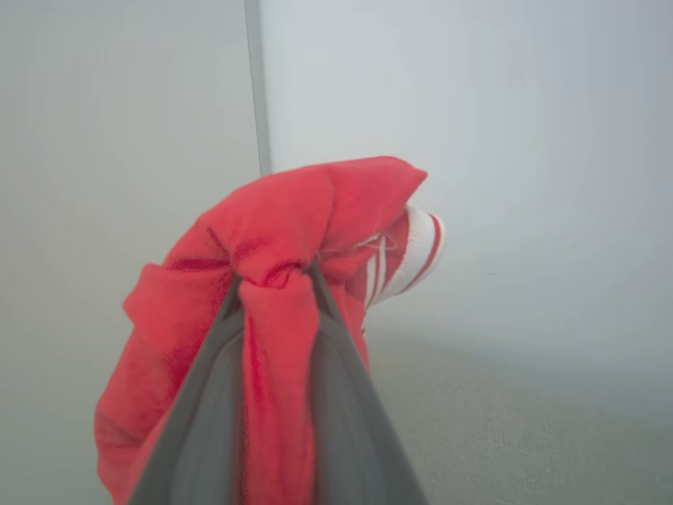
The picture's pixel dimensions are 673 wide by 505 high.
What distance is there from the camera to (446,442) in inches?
13.95

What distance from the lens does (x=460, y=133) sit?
431mm

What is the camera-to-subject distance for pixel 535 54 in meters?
0.371

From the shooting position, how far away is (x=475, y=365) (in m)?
0.570

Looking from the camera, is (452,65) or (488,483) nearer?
(488,483)

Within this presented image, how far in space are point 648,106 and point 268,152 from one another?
17.49 inches

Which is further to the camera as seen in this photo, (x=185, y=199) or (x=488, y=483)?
(x=185, y=199)

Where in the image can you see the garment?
(280, 210)

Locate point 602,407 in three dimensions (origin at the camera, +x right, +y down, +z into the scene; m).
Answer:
(0.370, 0.216, 0.518)

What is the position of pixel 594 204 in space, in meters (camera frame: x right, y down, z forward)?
(0.287, -0.054, 0.415)

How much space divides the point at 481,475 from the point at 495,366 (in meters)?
0.256

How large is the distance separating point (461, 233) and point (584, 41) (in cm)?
24.0

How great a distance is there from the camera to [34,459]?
1.151 ft

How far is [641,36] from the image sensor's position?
1.101 feet

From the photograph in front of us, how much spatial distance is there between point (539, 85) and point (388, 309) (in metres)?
0.367

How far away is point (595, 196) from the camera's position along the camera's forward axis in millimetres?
410

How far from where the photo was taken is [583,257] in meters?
0.443

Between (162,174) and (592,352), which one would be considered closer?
(162,174)
